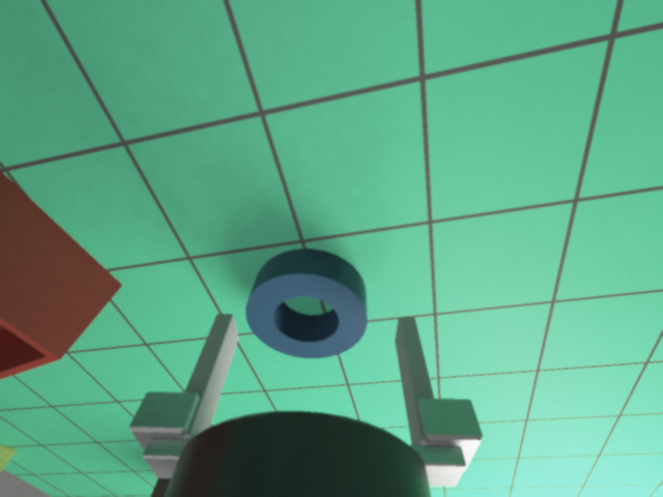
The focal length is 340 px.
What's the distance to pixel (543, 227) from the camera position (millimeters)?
147 millimeters
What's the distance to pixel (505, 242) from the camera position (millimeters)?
153 millimeters
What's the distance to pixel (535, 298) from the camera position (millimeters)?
172 millimeters
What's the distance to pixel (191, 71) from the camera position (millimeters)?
119 millimeters
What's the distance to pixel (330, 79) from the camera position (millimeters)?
118 millimeters
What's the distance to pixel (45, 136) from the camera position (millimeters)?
136 millimeters
